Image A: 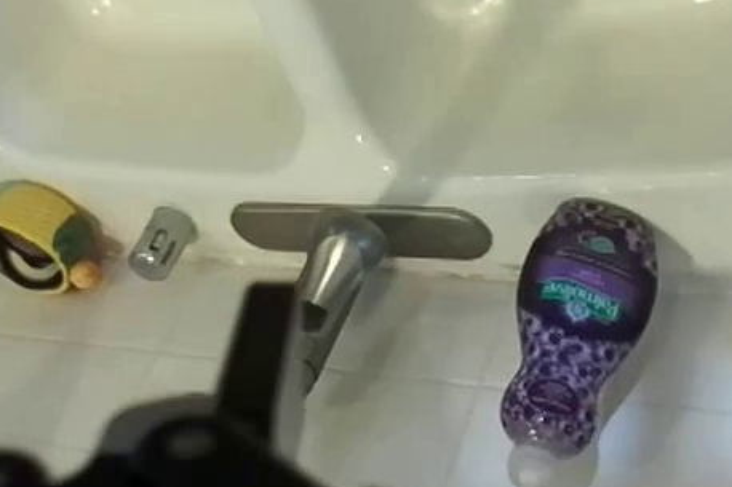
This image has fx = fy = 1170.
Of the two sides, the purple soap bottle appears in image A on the right.
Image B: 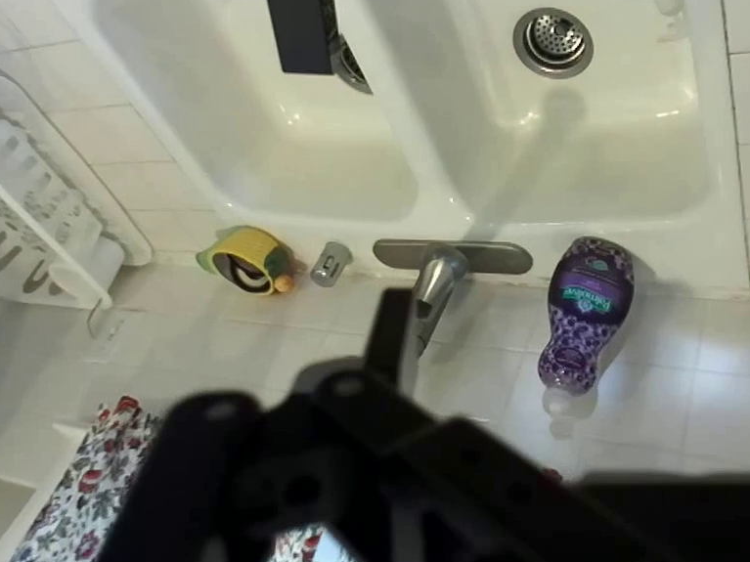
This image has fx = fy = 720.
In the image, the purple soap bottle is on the right.
